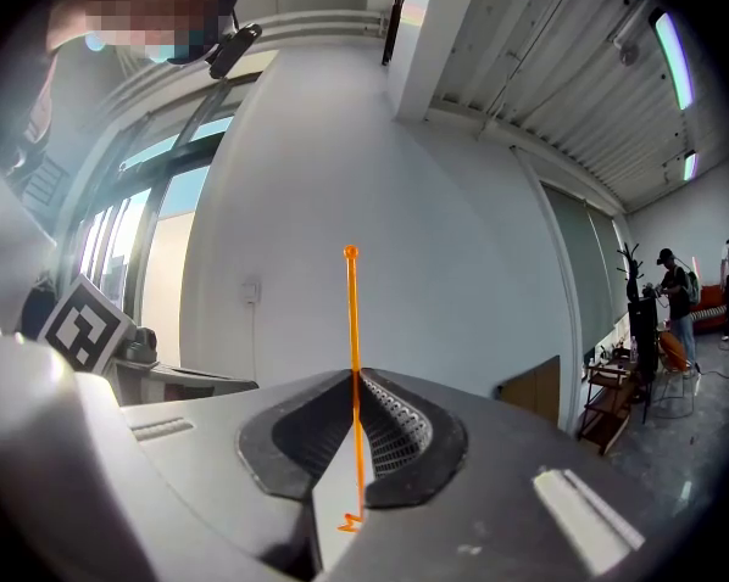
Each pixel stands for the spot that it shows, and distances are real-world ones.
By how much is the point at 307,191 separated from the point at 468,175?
0.962 meters

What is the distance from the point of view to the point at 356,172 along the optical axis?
83.9 centimetres

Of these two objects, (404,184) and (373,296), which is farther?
(404,184)

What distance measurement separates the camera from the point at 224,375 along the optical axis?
638 mm

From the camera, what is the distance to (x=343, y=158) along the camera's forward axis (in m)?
0.847

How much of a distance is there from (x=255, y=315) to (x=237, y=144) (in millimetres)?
1080

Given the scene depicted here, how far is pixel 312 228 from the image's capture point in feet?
2.526

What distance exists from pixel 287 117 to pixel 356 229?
100.1 cm

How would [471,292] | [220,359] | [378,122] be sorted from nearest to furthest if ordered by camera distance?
[220,359] → [471,292] → [378,122]

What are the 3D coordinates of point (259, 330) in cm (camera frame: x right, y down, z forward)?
(-43.1, 16.6, 68.8)

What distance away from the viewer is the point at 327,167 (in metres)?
0.828

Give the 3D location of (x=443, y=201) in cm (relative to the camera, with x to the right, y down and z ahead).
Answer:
(41.8, -47.0, 86.9)

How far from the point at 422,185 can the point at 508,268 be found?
657 millimetres

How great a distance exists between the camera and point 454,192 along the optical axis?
2.923ft

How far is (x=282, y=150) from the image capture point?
0.824 metres

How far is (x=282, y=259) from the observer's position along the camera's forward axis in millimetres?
738

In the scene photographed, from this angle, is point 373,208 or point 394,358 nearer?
point 394,358

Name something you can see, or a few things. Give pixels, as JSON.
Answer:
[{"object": "star stick", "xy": [351, 336]}]
